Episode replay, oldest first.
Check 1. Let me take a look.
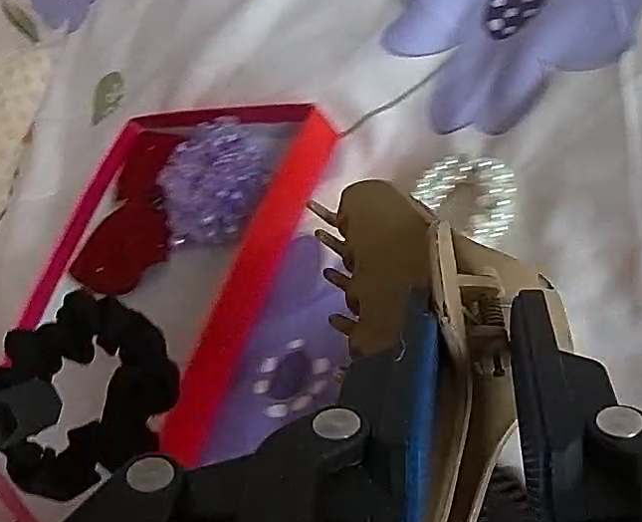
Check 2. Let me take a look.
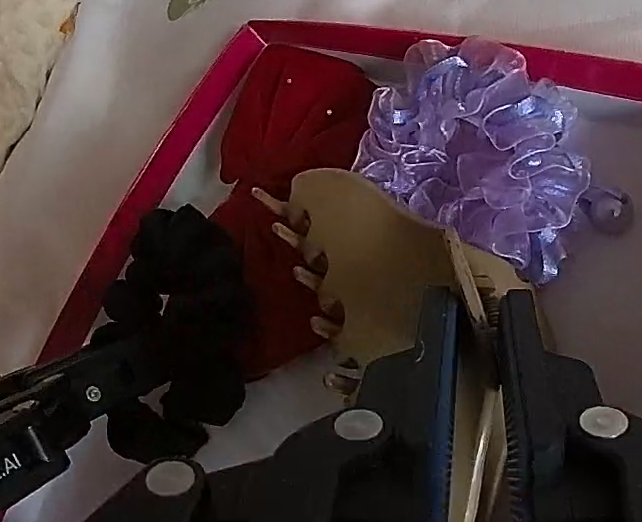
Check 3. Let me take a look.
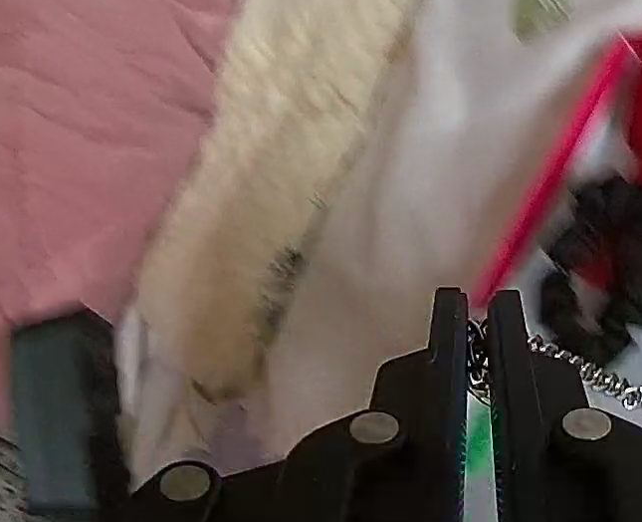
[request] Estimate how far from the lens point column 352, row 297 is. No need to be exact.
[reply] 433 millimeters
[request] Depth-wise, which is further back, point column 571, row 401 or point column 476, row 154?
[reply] Point column 476, row 154
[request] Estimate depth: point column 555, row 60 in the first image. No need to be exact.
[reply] 264 millimeters
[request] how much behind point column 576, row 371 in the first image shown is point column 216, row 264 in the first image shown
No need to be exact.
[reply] 257 millimeters
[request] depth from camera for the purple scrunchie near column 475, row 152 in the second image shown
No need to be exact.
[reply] 150 millimeters
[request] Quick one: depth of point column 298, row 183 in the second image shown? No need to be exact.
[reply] 166 millimeters
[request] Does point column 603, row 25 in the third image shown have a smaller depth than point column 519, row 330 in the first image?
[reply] No
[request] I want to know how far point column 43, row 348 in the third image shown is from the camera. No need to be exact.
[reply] 174 millimeters
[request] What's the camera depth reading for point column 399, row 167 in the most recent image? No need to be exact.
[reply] 447 millimeters
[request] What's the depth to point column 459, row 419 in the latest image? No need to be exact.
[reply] 85 millimeters
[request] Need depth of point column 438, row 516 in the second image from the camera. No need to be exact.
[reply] 74 millimeters
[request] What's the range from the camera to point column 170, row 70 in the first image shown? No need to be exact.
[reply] 467 millimeters
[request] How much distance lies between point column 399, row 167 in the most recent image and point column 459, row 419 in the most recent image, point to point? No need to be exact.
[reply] 375 millimeters
